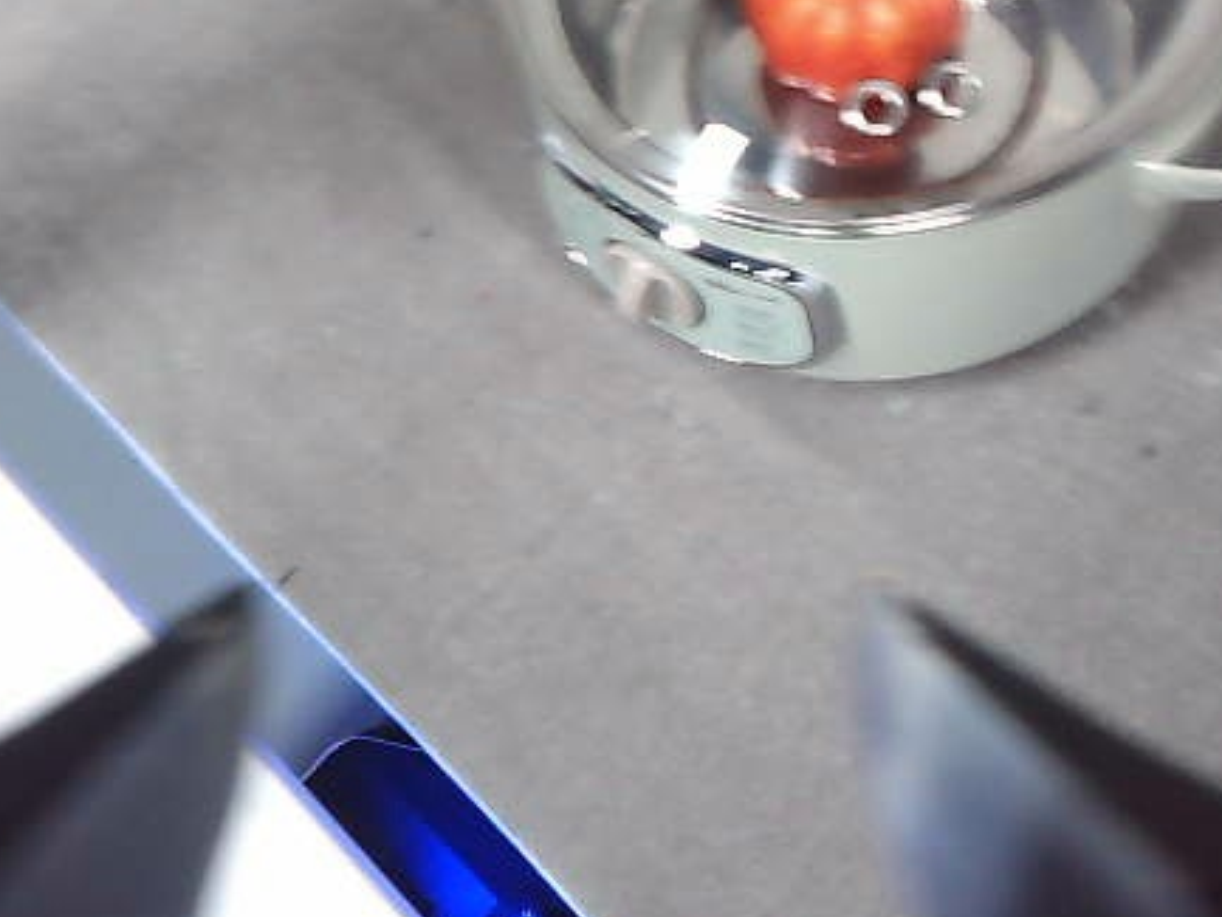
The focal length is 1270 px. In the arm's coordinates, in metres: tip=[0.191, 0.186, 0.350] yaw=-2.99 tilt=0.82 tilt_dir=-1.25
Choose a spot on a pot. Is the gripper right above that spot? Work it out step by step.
Pot: at (910, 300)
Going straight down, the gripper lands at: (724, 860)
Gap right in the image ~ 0.069 m
Gap up in the image ~ 0.155 m
Image right, in the arm's axes = (cos(yaw), sin(yaw)) = (cos(-2.99), sin(-2.99)) = (-0.989, -0.151)
Image up, in the arm's axes = (-sin(yaw), cos(yaw)) = (0.151, -0.989)
Move = gap right * image right + gap up * image up = 0.069 * (-0.989, -0.151) + 0.155 * (0.151, -0.989) = (-0.045, -0.164) m
Goal = tip + move = (0.191, 0.186) + (-0.045, -0.164) = (0.146, 0.022) m
Length of the move = sqrt((-0.045)**2 + (-0.164)**2) = 0.170 m
Lined up (within 0.02 m)? 0.170 >= 0.02, so no
